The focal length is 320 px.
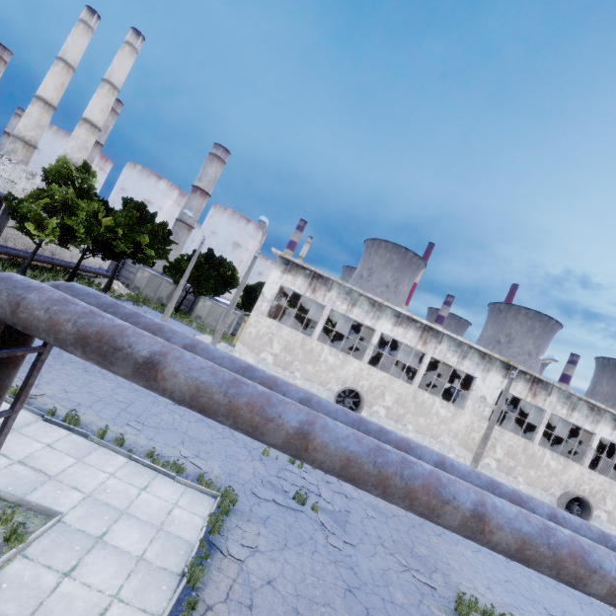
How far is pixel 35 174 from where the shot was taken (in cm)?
2707

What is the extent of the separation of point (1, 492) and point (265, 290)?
17.3m

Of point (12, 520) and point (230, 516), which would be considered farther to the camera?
point (230, 516)

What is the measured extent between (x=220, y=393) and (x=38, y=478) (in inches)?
309

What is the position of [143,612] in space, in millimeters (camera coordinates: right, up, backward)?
(-3141, -5832, -6057)

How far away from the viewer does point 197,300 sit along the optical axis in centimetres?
4567

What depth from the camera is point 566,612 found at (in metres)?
13.3

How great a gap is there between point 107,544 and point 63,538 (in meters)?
0.87

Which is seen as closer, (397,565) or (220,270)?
(397,565)

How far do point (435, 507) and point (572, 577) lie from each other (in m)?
1.77

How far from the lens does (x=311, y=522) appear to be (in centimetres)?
1121

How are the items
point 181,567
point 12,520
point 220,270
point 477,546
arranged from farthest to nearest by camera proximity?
point 220,270, point 477,546, point 181,567, point 12,520

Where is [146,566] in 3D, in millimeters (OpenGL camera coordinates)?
(-3543, -5680, -6954)

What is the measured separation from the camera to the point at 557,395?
23459 millimetres

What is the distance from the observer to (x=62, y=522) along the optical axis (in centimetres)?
703

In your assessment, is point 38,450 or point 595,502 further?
point 595,502

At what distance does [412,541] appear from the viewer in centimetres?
1314

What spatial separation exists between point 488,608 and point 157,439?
12.8 m

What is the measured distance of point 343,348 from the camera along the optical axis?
41.4 meters

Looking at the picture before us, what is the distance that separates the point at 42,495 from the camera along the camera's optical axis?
7.46 metres

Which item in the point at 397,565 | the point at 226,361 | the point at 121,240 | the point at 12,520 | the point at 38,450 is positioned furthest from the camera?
the point at 121,240

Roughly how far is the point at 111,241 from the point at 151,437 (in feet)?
76.8

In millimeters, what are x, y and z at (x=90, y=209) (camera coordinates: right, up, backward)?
(-16650, 7477, -24089)
